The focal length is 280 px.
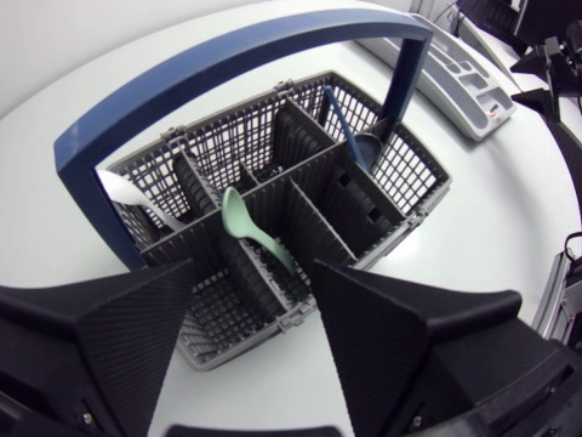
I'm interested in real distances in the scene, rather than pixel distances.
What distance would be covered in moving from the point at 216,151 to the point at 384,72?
395 mm

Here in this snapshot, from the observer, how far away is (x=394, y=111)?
200 mm

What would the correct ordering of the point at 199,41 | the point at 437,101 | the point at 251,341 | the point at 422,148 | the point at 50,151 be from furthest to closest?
the point at 199,41, the point at 437,101, the point at 50,151, the point at 422,148, the point at 251,341

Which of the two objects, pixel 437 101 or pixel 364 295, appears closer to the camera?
pixel 364 295

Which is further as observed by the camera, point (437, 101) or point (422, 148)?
point (437, 101)

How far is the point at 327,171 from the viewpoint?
209 millimetres

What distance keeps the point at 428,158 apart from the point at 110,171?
24.1 cm

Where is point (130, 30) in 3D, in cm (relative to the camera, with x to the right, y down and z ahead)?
(-34.8, -42.1, 43.1)

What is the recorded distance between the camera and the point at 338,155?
0.20m

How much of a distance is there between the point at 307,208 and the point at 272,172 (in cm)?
11.0

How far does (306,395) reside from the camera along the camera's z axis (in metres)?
0.21

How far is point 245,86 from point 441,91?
12.82 inches

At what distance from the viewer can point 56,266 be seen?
22.8 cm

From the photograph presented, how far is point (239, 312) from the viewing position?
0.782 ft

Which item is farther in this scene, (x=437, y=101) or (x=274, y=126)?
(x=437, y=101)

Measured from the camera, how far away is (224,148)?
8.91 inches

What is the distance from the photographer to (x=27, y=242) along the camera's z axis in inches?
9.07

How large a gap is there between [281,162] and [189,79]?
8.03 inches

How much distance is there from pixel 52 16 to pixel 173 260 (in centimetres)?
57.7

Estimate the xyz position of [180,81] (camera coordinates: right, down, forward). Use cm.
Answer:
(-3.1, -3.9, 6.7)

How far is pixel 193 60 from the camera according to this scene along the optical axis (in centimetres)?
7.0

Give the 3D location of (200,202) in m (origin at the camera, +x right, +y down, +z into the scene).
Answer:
(-0.063, -0.011, 0.184)

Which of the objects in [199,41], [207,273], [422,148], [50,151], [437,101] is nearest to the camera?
[422,148]
